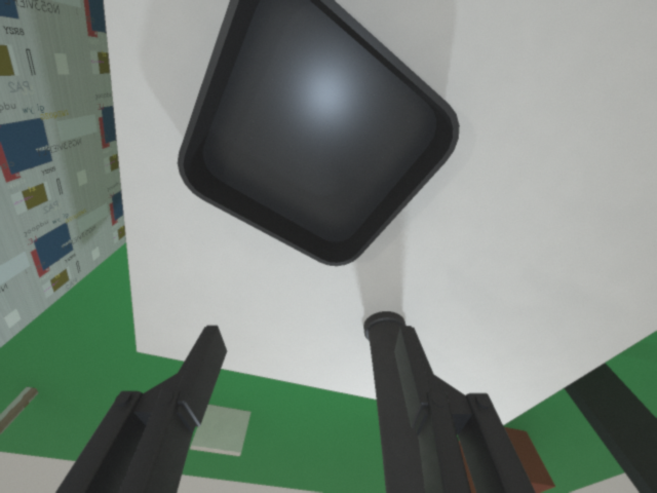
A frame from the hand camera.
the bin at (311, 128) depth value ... 35 cm
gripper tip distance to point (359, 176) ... 30 cm
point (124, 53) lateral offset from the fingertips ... 23 cm left
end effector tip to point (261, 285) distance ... 41 cm
